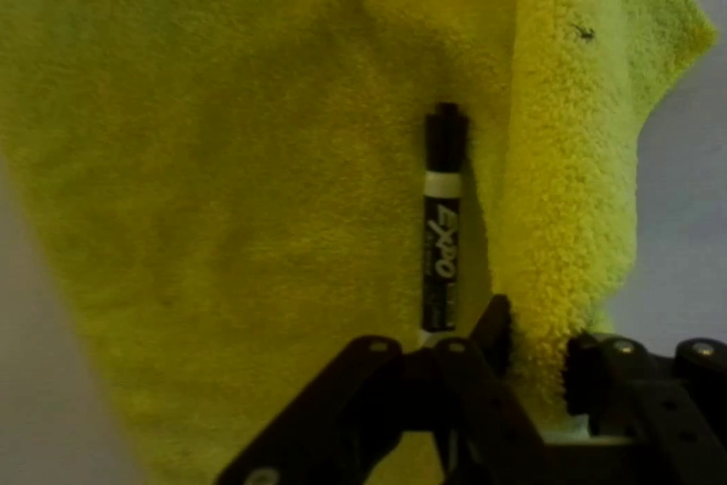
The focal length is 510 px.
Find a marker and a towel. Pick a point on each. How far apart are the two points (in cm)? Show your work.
Marker: pixel (447, 122), depth ~ 20.2 cm
Towel: pixel (206, 124), depth ~ 23.4 cm
Offset across the image ~ 10.9 cm
Depth offset = 23.4 - 20.2 = 3.2 cm
Total distance = sqrt(offset across the image**2 + depth offset**2) = sqrt(10.9**2 + 3.2**2) = 11.4 cm
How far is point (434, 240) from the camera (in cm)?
20.6
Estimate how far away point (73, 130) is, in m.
0.237
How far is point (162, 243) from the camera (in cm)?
25.4
